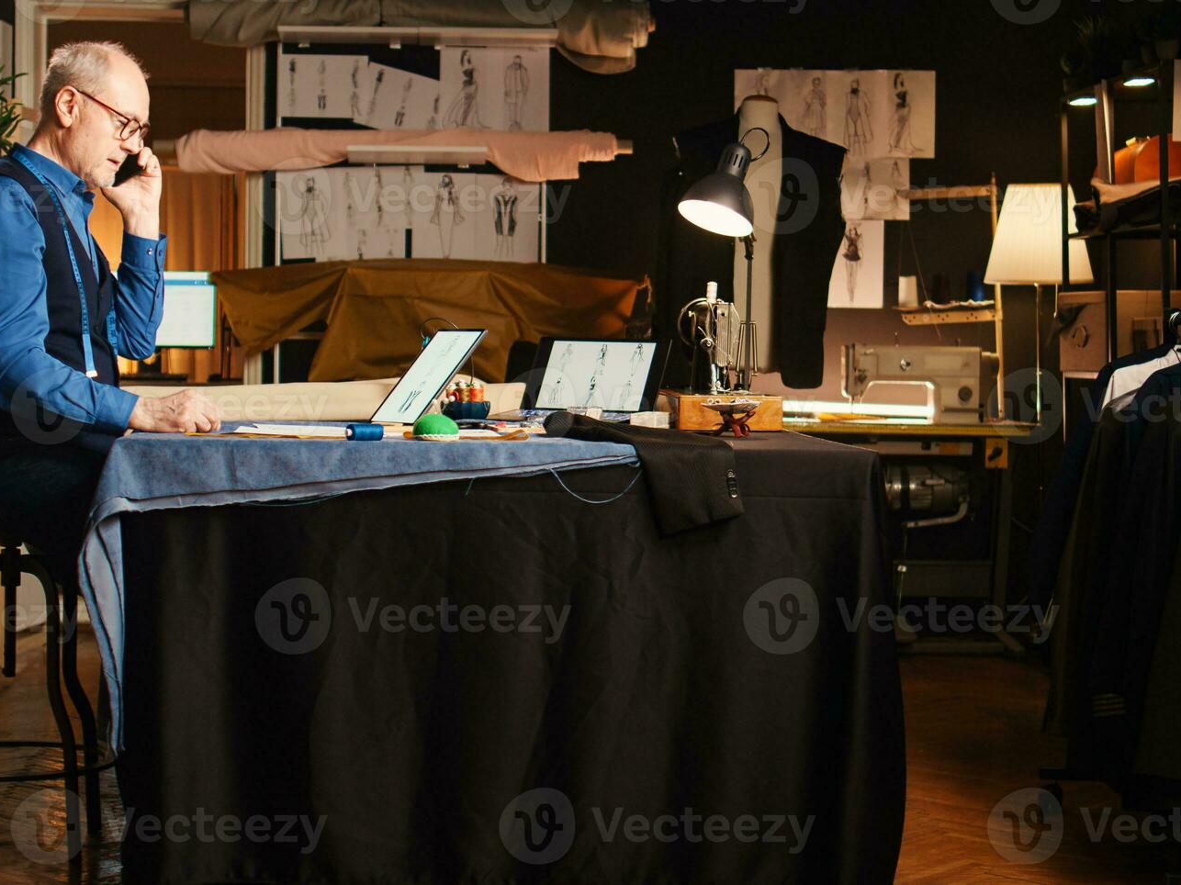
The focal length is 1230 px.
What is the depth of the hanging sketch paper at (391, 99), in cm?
543.0
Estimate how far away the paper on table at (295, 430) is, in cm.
236.9
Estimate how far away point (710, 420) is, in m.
2.725
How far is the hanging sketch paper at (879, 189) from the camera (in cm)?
547.7
